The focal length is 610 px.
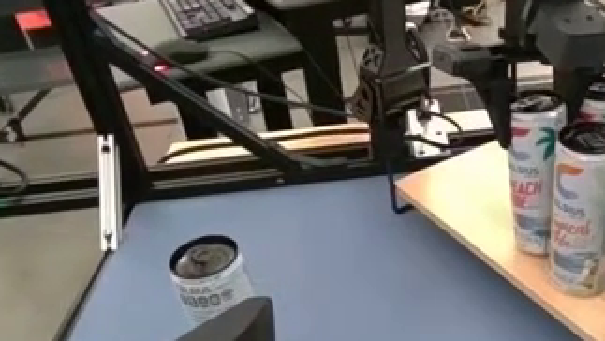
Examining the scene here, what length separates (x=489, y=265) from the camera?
1.963 feet

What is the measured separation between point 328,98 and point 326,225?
1.939 feet

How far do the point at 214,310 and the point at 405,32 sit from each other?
43.4 cm

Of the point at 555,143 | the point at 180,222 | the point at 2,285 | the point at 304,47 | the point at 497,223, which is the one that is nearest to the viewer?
the point at 555,143

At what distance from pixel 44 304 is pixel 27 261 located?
0.306 metres

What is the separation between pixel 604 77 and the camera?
1.810ft

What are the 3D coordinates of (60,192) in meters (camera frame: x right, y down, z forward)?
(-0.335, 0.034, 0.949)

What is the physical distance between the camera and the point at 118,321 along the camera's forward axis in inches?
27.13

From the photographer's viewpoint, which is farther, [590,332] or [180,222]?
[180,222]

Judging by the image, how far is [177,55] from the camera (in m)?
1.191

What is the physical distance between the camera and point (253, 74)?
1.210 metres

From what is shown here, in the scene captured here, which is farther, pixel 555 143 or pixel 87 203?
pixel 87 203

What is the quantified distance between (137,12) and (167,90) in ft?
2.446

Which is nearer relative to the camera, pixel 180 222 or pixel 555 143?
pixel 555 143

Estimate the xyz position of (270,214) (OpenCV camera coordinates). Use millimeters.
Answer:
(-38, 58, 819)

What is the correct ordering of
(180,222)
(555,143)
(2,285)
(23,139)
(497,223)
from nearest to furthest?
(555,143) → (497,223) → (180,222) → (2,285) → (23,139)

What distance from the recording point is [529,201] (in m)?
0.546

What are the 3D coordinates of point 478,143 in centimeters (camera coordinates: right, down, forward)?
(26.1, -4.1, 88.3)

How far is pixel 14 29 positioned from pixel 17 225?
1128 millimetres

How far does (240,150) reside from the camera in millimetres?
952

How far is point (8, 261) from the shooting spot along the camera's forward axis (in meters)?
2.414

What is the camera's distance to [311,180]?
871 mm

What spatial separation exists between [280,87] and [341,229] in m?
0.553
